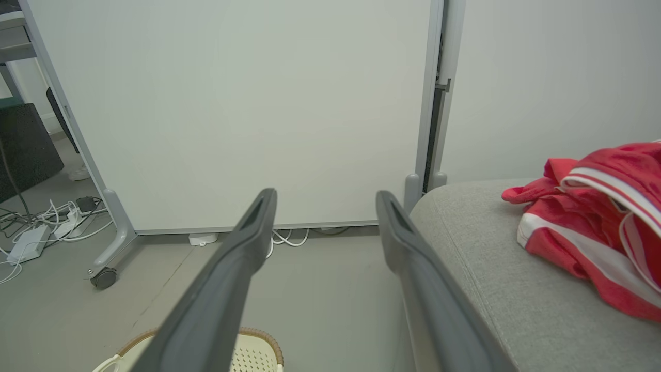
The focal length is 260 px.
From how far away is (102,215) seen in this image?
1.12 meters

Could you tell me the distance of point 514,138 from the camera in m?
0.69

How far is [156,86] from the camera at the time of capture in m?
0.64

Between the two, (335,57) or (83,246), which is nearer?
(335,57)

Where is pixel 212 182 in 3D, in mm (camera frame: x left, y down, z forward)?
(355, -6, 770)

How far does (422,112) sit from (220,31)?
1.760 ft

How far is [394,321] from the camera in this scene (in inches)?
23.55

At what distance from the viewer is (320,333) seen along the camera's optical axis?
58.5cm

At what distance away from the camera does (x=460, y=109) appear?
65.8cm

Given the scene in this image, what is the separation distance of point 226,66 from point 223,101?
3.45 inches

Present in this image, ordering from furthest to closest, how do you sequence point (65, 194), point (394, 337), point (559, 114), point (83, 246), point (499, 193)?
1. point (65, 194)
2. point (83, 246)
3. point (559, 114)
4. point (394, 337)
5. point (499, 193)

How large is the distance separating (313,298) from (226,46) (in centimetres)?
67.2

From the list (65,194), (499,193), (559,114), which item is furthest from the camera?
(65,194)

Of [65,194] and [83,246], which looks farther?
[65,194]

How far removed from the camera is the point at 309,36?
0.59m

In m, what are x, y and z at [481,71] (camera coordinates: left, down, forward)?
(-0.380, -0.279, 0.614)

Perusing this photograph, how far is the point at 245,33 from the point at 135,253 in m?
0.82

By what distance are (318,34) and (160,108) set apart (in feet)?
1.51

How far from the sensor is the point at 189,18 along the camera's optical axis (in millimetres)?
571

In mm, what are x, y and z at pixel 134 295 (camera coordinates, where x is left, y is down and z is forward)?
(561, 324, 709)

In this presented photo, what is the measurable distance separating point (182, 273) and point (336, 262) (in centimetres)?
48.5

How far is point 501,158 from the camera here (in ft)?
2.37

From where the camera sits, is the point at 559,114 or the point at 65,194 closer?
the point at 559,114
